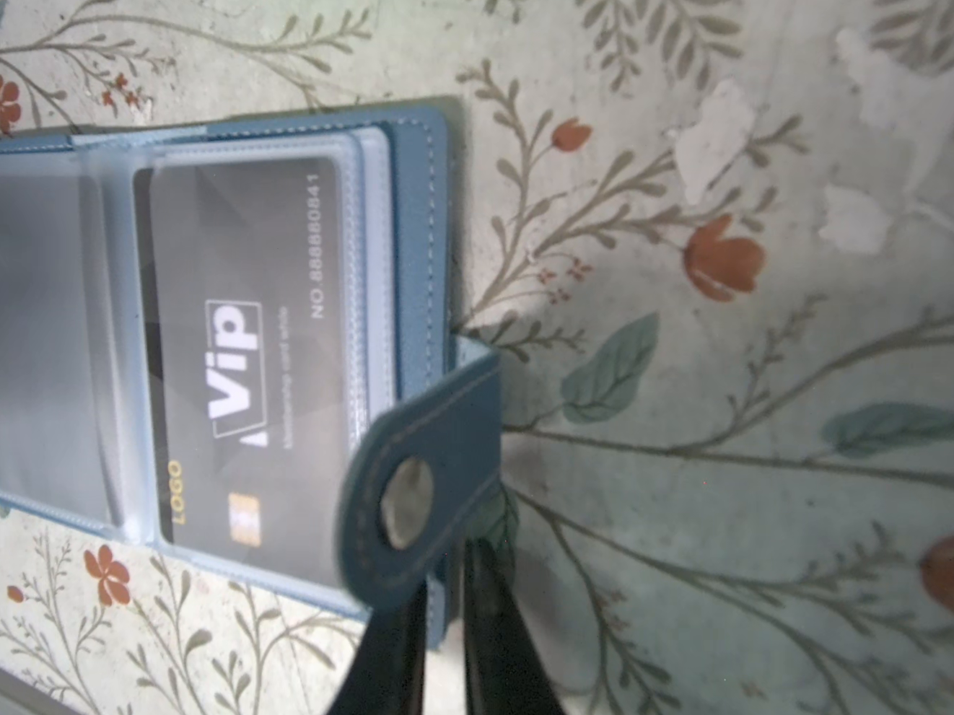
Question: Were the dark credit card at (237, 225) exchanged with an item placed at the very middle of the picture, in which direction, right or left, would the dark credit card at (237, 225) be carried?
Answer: Right.

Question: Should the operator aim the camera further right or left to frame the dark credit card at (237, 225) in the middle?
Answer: Left.

